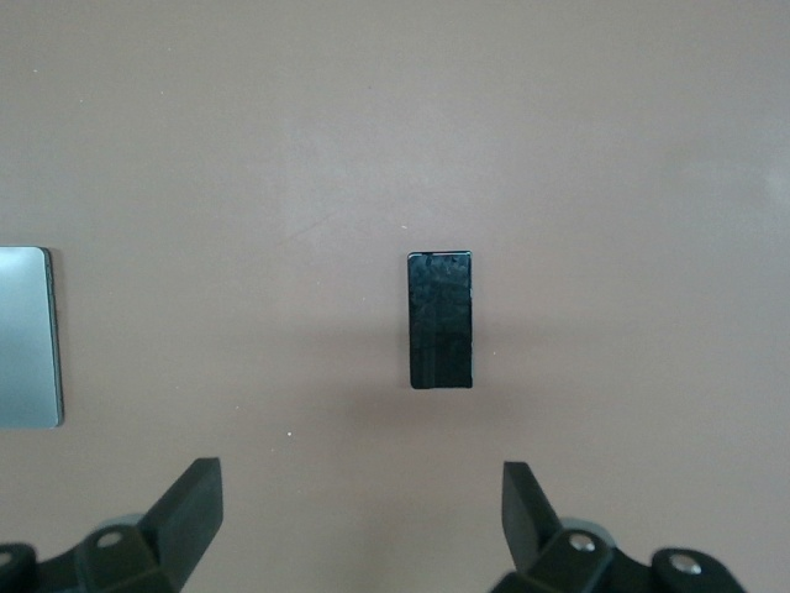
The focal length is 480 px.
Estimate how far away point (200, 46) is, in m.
0.52
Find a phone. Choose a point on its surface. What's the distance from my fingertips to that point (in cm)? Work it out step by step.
Where the fingertips would meet: pixel (366, 472), depth ≈ 16.4 cm
Phone: pixel (440, 274), depth ≈ 53.4 cm
Ahead = object depth - fingertip depth = 53.4 - 16.4 = 37.0 cm
Right of the fingertips ≈ 5.7 cm
Down from the fingertips ≈ -8.6 cm
Total distance = √(ahead² + right² + down²) = √(37.0² + 5.7² + (-8.6)²) = 38.4 cm
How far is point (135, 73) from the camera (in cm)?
52.1
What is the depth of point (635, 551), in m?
0.58
